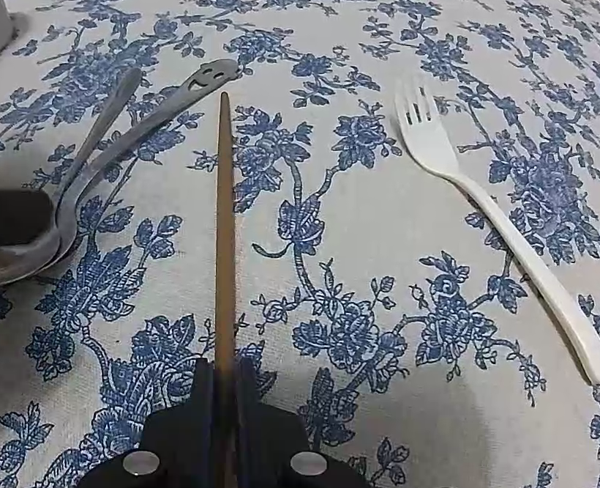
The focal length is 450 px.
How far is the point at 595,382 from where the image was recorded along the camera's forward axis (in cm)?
13.5

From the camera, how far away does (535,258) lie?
6.30 inches

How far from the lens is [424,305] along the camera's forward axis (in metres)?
0.150

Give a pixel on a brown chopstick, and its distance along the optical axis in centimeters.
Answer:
[222,210], 16.1 centimeters

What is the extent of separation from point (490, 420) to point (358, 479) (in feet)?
0.245

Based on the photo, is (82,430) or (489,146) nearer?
(82,430)

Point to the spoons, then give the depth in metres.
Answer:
[85,181], 0.163 metres

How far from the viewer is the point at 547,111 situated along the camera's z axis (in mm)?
234

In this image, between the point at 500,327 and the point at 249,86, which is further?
the point at 249,86

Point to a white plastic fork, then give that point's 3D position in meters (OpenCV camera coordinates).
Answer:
(481, 203), at (0.075, -0.017, 0.173)

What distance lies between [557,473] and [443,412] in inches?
1.97

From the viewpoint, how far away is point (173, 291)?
0.141 metres

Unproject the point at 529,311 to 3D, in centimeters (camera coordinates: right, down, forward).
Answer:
(8.7, 2.4, 15.3)

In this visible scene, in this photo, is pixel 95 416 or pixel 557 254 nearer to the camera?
pixel 95 416

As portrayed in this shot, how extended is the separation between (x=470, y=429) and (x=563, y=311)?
0.060 metres

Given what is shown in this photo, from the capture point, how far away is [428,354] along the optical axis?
13.9 cm

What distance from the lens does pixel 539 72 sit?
0.262 metres

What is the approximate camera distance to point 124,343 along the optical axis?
129 millimetres

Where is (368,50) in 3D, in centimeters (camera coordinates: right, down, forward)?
(4.2, -11.0, 24.1)

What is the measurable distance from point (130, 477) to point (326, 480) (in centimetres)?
3.6
